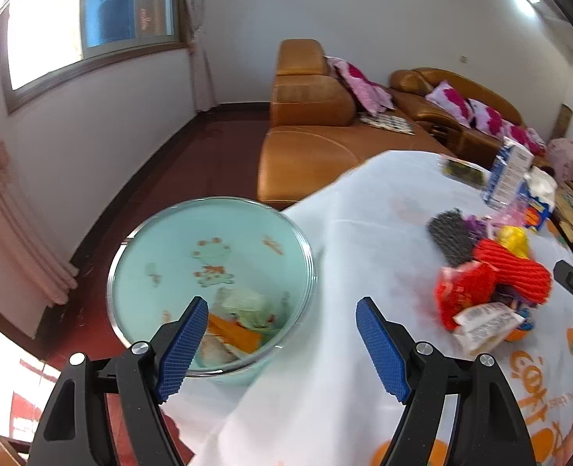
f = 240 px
(1) Depth estimate for the point at (442, 371), please. Measure in cm. Roughly is fine.
Solution: Around 5 cm
(2) Depth estimate for the teal trash bin near (188, 255), please. Measure in cm. Roughly is fine.
Solution: Around 34 cm
(3) Depth estimate for the point at (144, 134), please. Measure in cm. Roughly is fine.
Solution: Around 136 cm
